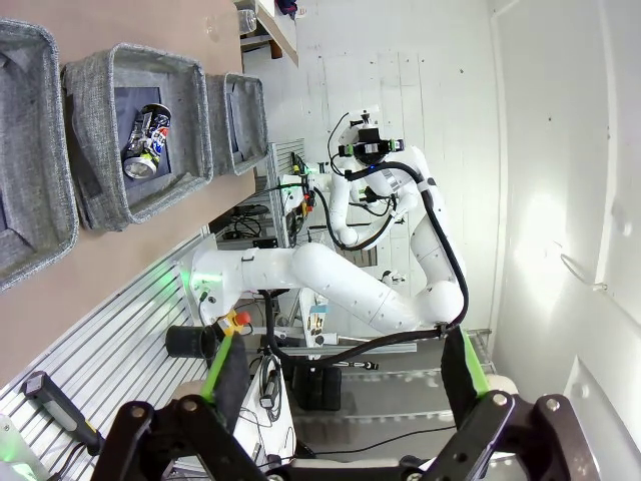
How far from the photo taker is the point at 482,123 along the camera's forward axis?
3244 millimetres

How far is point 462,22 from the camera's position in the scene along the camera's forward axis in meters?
2.947

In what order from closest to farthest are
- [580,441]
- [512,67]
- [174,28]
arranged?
[580,441], [174,28], [512,67]

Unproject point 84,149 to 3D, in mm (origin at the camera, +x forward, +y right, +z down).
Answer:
(341, -275, -111)

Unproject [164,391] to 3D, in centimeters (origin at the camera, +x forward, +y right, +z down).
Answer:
(75.6, -38.0, 34.2)

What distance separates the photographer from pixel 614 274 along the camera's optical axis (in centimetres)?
162.6

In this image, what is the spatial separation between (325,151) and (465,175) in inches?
56.42

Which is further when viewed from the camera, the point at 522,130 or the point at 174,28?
the point at 522,130

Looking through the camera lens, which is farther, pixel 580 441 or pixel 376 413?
pixel 376 413

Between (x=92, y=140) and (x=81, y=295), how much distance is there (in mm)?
189

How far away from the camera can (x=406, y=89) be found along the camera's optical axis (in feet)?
10.667

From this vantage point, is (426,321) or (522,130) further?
(522,130)

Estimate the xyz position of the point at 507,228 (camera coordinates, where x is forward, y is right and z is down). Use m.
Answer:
(3.386, 1.849, -0.181)

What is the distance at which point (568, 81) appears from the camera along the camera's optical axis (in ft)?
6.142

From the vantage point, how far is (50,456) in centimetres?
36.8

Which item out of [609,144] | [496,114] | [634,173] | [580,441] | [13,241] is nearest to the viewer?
[580,441]

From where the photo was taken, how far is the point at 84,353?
1.707ft

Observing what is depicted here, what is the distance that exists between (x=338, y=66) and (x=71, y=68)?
335.5 cm

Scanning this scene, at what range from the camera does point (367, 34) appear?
311.8cm

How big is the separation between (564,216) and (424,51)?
205.3 centimetres

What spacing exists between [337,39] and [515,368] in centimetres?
368.9

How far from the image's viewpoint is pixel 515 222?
316.0 cm

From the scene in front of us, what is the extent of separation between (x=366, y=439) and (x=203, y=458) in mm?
3379
